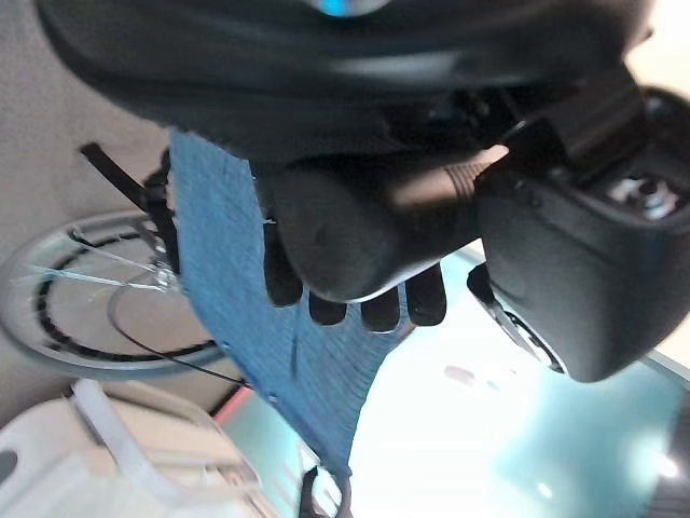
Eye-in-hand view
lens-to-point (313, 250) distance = 8 cm
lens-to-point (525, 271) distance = 7 cm
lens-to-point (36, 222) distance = 63 cm
